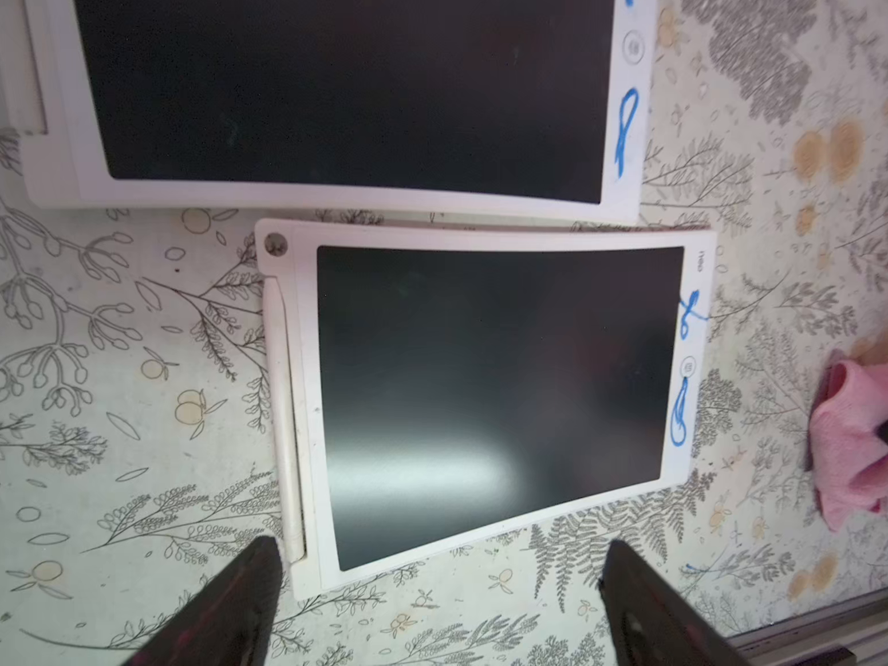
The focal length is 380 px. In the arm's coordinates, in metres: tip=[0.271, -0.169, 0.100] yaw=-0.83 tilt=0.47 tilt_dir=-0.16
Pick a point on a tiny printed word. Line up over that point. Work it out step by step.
Tiny printed word: at (699, 261)
Spot straight below the gripper: (378, 412)
Gap right in the picture ≈ 0.194 m
Gap up in the picture ≈ 0.064 m
Picture right, in the arm's axes = (cos(yaw), sin(yaw)) = (cos(-0.83), sin(-0.83)) = (0.675, -0.738)
Picture up, in the arm's axes = (-sin(yaw), cos(yaw)) = (0.738, 0.675)
Move = gap right × picture right + gap up × picture up = 0.194 × (0.675, -0.738) + 0.064 × (0.738, 0.675) = (0.178, -0.100) m
Target = tip + move = (0.271, -0.169) + (0.178, -0.100) = (0.449, -0.269) m
Length of the move = √(0.178² + (-0.100)²) = 0.204 m
Lined up to begin with (within 0.02 m)? 0.204 ≥ 0.02, so no
